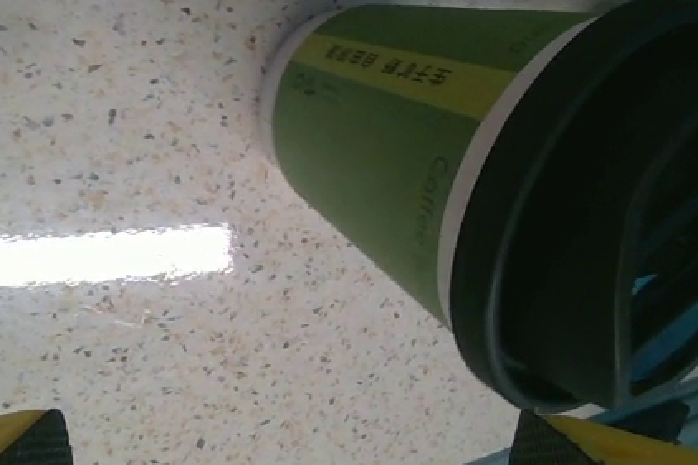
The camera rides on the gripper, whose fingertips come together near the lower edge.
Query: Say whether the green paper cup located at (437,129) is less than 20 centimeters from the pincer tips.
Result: yep
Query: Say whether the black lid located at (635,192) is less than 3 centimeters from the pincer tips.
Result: nope
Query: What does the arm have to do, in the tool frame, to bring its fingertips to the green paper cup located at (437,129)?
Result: right: 2.9 centimeters, up: 2.9 centimeters and forward: 5.3 centimeters
